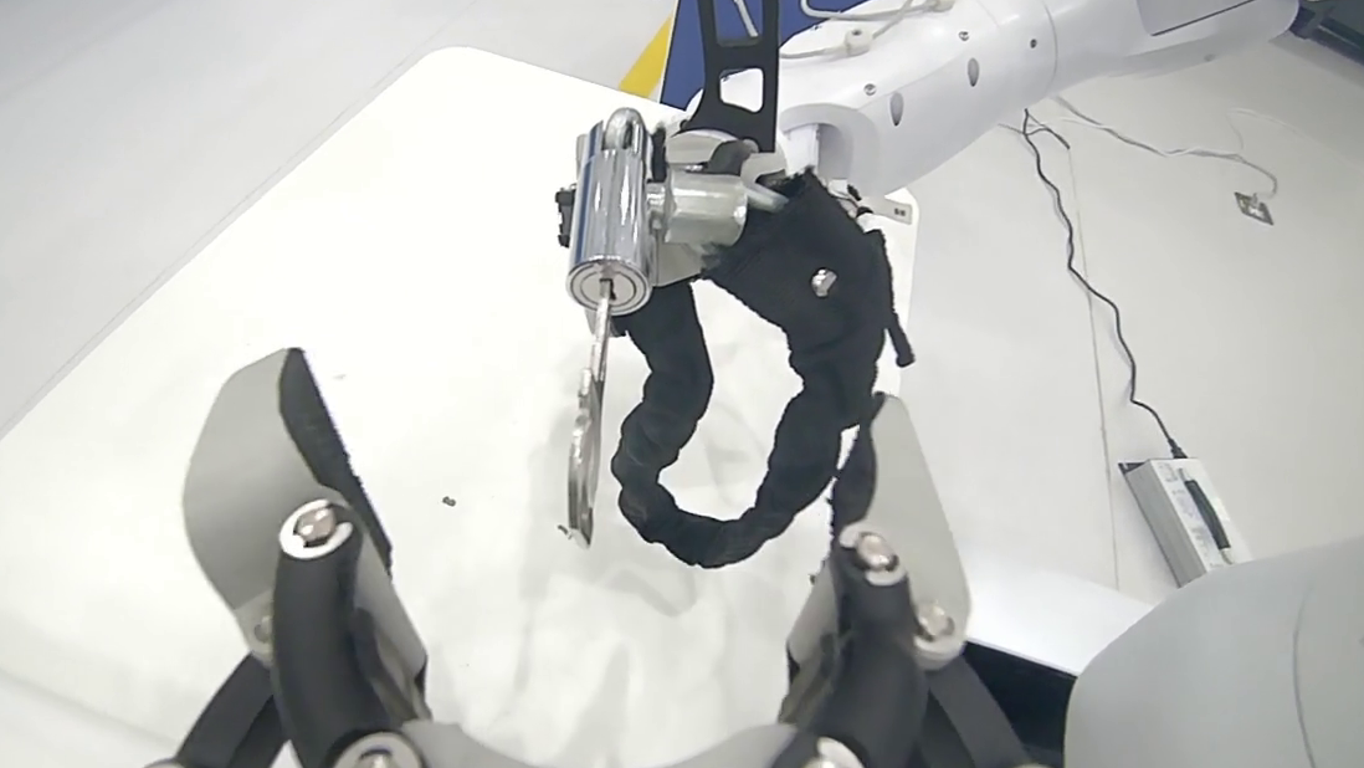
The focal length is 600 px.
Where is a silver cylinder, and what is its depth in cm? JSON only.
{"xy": [610, 233], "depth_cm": 12.7}
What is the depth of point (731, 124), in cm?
25.8
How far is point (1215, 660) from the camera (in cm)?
27.2
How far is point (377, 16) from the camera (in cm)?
187.2
